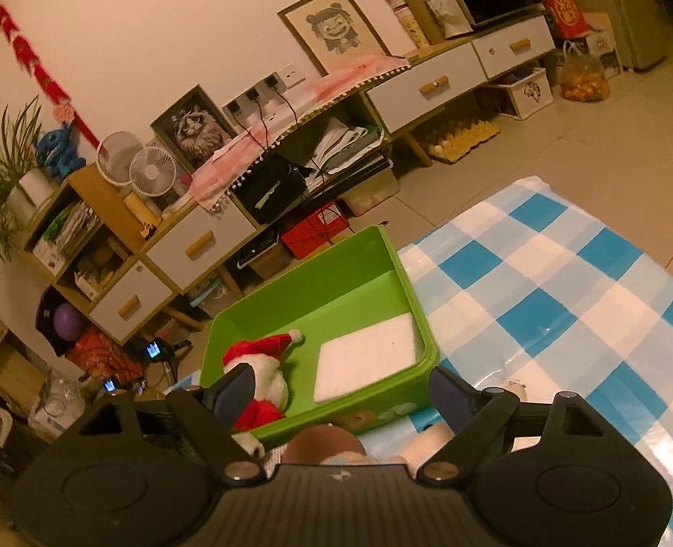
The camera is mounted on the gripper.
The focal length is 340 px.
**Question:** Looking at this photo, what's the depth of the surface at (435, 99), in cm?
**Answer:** 102.2 centimeters

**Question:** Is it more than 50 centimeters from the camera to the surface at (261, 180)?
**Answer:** Yes

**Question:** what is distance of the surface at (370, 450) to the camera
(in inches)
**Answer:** 9.9 inches

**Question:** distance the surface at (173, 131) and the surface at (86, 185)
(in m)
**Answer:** 0.388 meters

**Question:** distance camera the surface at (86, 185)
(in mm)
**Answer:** 905 millimeters

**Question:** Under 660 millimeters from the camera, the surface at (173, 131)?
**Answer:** No

